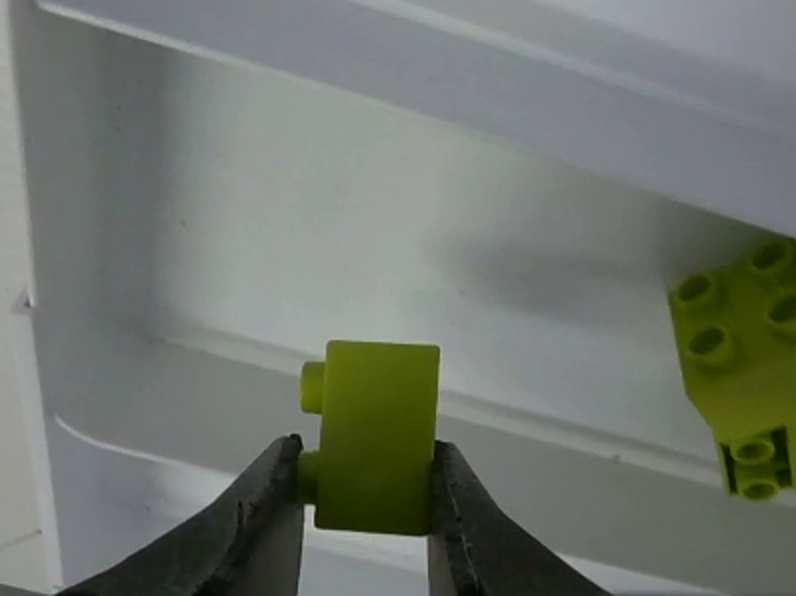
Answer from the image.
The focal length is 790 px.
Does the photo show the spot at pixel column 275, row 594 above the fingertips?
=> No
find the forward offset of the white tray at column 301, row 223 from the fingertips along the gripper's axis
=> Approx. 5.5 cm
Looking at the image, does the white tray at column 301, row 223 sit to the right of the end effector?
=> No
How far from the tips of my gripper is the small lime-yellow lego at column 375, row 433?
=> Approx. 1.3 cm
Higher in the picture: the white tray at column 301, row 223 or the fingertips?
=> The white tray at column 301, row 223
